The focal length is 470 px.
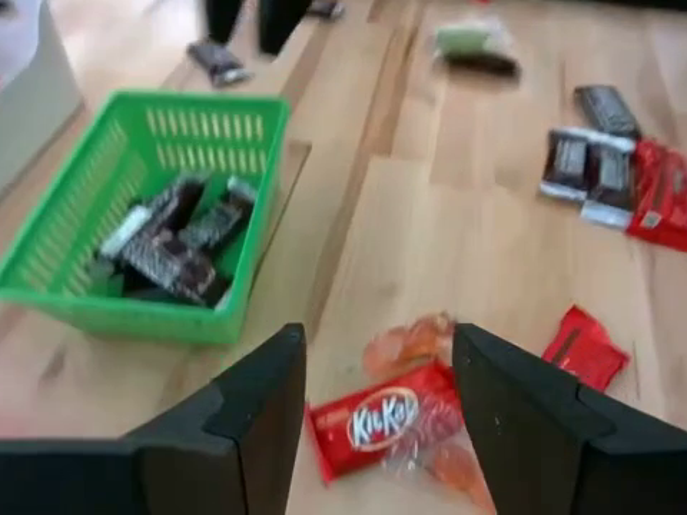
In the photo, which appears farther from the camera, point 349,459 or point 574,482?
point 349,459

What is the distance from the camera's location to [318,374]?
0.236 meters

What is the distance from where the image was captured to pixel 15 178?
31.3 centimetres

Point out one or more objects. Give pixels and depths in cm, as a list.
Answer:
- red sweet [381, 419]: 20.9 cm

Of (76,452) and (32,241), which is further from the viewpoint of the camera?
(32,241)

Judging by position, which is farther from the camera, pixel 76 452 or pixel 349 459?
pixel 349 459

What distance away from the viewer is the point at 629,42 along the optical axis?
42.9cm

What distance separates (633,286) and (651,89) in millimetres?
214

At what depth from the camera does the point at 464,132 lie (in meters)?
0.350

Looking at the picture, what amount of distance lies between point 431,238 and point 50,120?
28.7 cm

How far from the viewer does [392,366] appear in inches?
8.99

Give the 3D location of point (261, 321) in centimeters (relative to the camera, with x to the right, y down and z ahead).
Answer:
(-4.5, 3.5, 25.4)

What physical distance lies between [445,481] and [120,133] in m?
0.267

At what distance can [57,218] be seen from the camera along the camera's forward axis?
23.5cm

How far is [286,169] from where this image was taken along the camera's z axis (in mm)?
324

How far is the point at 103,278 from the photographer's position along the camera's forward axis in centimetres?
24.1

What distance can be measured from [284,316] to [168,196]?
9.5 centimetres

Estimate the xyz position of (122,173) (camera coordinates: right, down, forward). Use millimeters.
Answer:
(-138, -52, 287)
